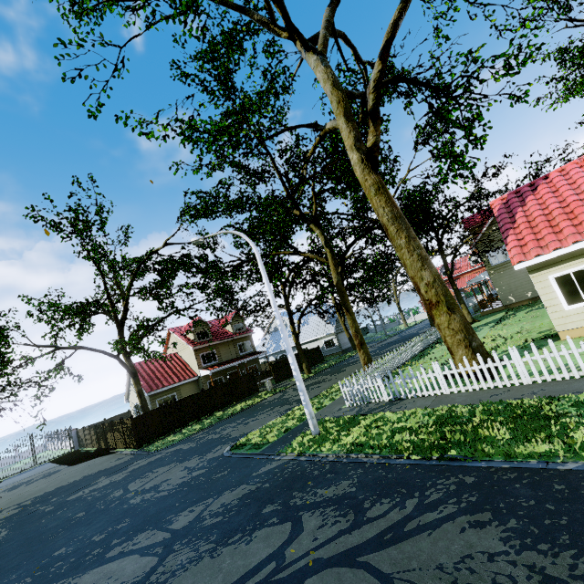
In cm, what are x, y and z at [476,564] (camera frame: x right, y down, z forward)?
(236, 348, 373)

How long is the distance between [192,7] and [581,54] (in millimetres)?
28163

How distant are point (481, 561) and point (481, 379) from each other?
661 centimetres

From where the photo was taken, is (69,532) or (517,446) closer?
(517,446)

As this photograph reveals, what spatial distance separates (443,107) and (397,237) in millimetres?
8762

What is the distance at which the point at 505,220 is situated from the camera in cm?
1312

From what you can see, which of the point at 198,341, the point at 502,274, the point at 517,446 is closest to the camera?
the point at 517,446

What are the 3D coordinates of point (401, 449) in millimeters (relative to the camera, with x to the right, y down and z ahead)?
(2785, 3986, 7395)

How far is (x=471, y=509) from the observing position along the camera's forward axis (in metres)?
4.67

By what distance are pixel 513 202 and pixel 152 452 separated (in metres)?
23.7

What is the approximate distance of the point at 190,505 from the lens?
843 cm

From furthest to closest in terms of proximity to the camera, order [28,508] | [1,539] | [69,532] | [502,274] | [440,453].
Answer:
1. [502,274]
2. [28,508]
3. [1,539]
4. [69,532]
5. [440,453]

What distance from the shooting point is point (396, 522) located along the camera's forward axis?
4.95m

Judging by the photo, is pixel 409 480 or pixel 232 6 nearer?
pixel 409 480

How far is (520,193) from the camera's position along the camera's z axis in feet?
44.6

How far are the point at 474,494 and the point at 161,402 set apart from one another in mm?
28831

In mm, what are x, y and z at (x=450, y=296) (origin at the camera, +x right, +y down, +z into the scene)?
(6032, 156, 11125)

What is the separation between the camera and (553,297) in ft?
36.7

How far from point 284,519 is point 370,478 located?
2.07 meters

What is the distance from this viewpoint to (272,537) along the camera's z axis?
568 centimetres

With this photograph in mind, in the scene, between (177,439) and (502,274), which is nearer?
(177,439)

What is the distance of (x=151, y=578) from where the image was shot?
5.68m

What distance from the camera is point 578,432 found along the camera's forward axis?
18.0 ft
